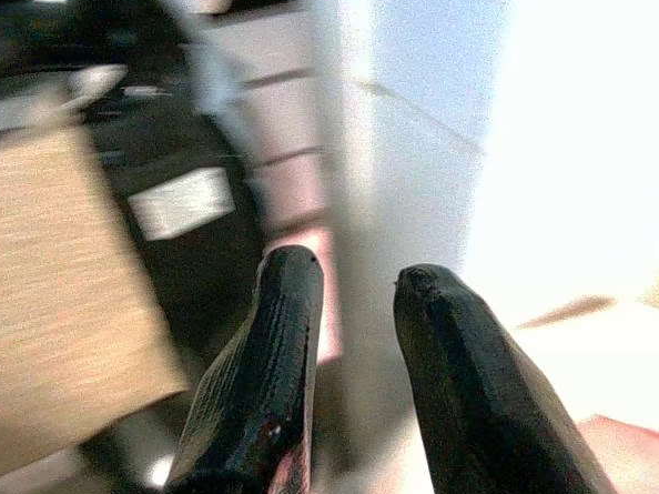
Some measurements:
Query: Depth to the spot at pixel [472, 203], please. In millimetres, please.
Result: 233 mm
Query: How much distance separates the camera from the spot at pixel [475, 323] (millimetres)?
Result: 71 mm
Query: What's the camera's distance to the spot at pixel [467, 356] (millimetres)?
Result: 67 mm
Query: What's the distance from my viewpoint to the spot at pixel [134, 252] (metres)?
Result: 0.367 m
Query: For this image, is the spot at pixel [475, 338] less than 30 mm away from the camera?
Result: no
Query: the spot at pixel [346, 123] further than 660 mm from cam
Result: no
